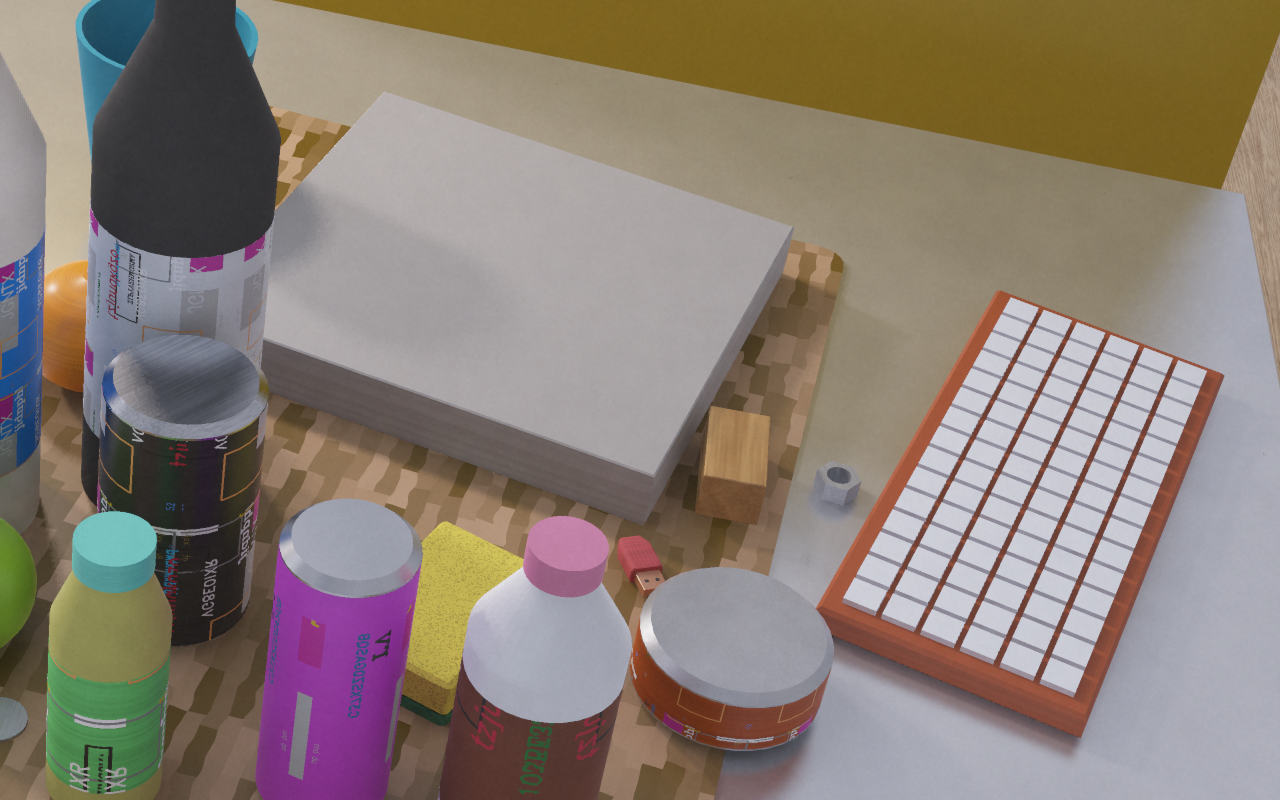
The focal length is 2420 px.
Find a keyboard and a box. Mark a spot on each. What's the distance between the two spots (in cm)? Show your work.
Keyboard: pixel (1025, 512), depth ≈ 116.6 cm
Box: pixel (511, 302), depth ≈ 120.2 cm
Gap across the image ≈ 27.0 cm
Depth gap = 120.2 - 116.6 = 3.6 cm
Total distance = sqrt(gap across the image^2 + depth gap^2) = sqrt(27.0^2 + 3.6^2) = 27.2 cm
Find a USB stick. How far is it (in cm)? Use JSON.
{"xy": [640, 563], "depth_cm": 109.9}
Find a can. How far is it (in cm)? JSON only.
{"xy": [731, 658], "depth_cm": 102.2}
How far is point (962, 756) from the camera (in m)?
1.053
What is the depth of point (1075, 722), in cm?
106.8
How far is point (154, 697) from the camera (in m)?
0.915
